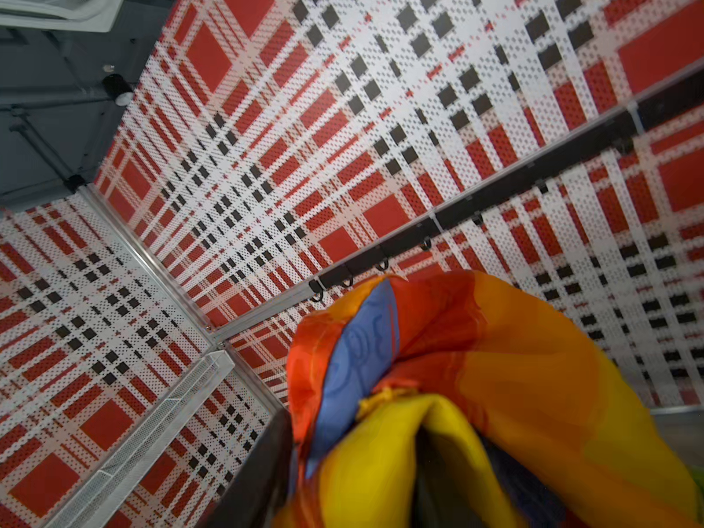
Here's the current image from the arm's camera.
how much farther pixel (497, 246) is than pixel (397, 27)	0.109 metres
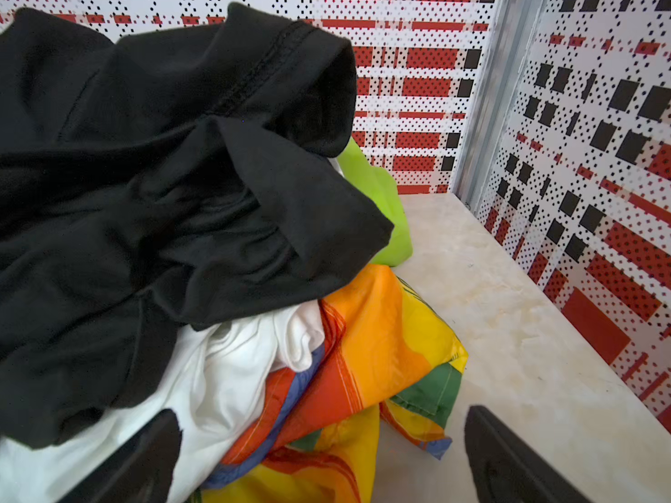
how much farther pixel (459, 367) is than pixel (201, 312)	0.112 metres
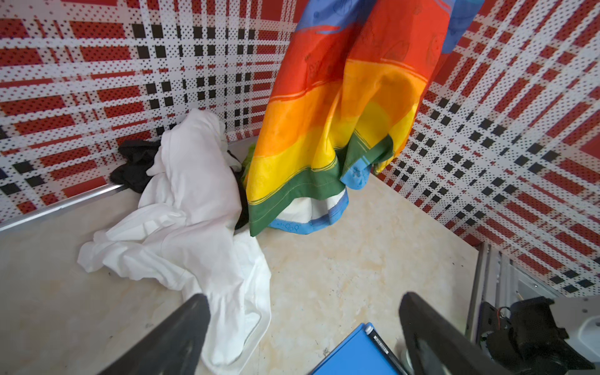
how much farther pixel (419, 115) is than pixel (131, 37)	0.232 metres
